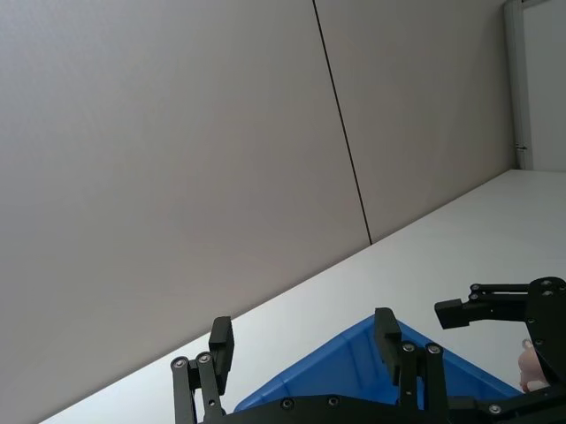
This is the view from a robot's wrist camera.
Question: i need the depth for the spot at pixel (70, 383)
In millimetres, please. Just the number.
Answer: 454

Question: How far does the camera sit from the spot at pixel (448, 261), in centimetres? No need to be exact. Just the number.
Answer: 53

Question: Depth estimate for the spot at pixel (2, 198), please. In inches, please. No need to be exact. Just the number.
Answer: 16

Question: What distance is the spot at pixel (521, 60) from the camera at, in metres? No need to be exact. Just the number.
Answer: 0.69

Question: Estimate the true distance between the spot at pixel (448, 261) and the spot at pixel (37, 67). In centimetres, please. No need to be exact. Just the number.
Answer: 60

